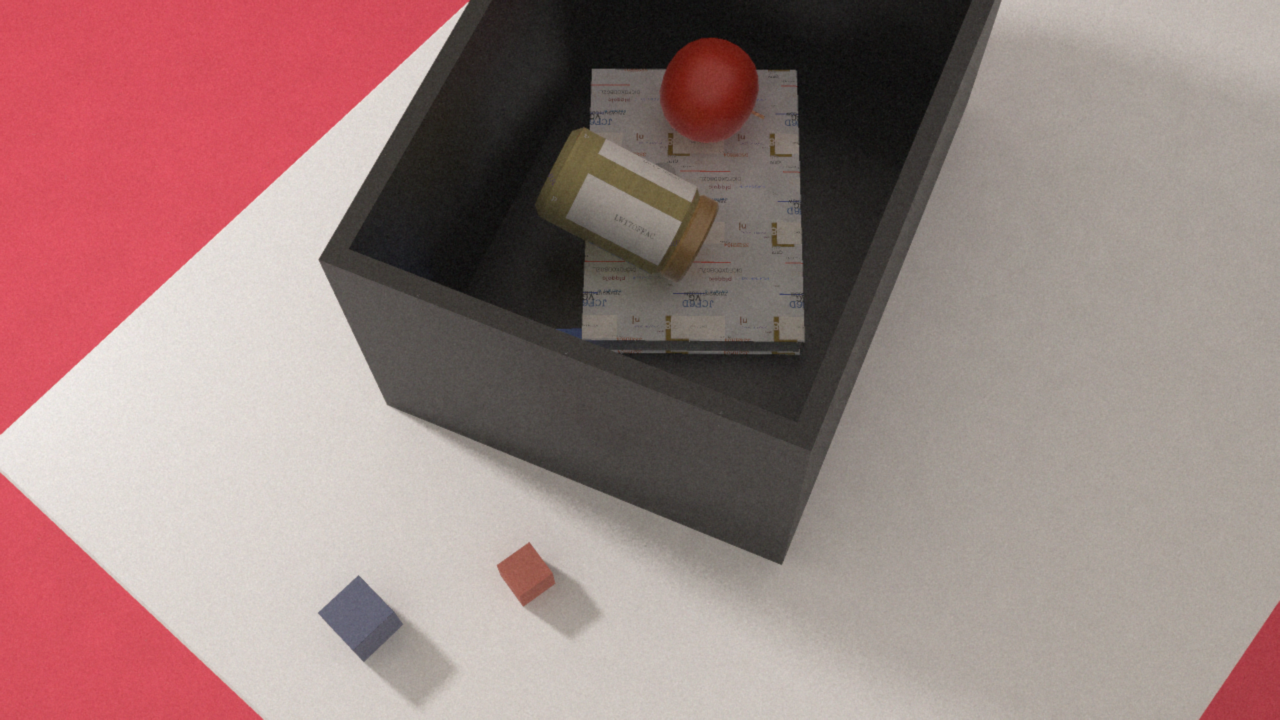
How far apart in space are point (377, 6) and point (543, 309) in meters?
1.101

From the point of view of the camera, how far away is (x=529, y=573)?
37.28 inches

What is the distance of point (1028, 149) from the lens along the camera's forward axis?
110.2 centimetres

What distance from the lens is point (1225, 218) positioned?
1.075 m

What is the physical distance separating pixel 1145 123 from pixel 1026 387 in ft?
0.812

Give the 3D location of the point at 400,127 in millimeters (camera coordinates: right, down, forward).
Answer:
(-143, -139, 860)

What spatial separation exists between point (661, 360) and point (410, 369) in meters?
0.192

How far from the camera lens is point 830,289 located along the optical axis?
3.456 ft

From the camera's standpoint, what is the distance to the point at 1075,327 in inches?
40.97

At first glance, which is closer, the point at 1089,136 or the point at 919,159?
the point at 919,159

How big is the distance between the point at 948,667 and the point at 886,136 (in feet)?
1.332

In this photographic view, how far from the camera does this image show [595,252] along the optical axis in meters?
1.043

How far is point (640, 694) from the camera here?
0.940 metres

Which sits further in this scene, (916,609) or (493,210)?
(493,210)

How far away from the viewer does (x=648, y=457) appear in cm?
89.1

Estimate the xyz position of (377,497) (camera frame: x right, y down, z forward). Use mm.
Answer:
(-181, 95, 998)

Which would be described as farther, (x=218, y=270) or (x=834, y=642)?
(x=218, y=270)
